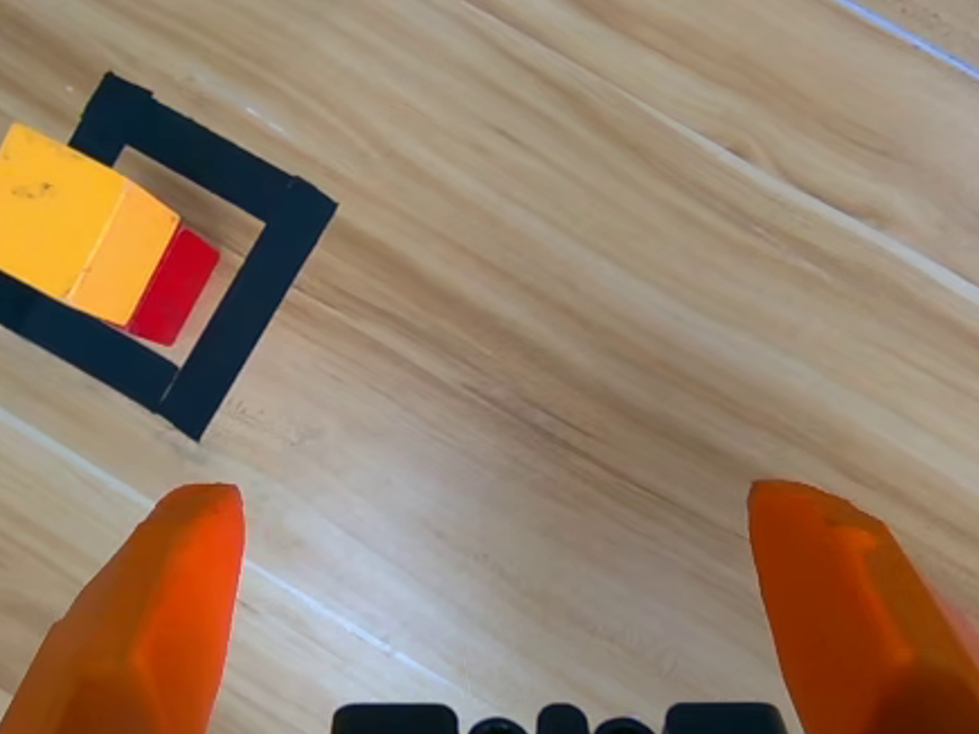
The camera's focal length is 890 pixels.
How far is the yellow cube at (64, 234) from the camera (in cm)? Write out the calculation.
Physical span ≈ 3.9 cm
Edge pixels: (38, 289), (100, 164)
Span in pixels = √((100 − 38)² + (289 − 164)²) = 140 px
Distance = focal length × physical span ÷ span in pixels = 890 × 3.9 ÷ 140 = 24.8 cm
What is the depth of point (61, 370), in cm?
33.0
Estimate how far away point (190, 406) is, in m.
0.33
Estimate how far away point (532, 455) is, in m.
0.32
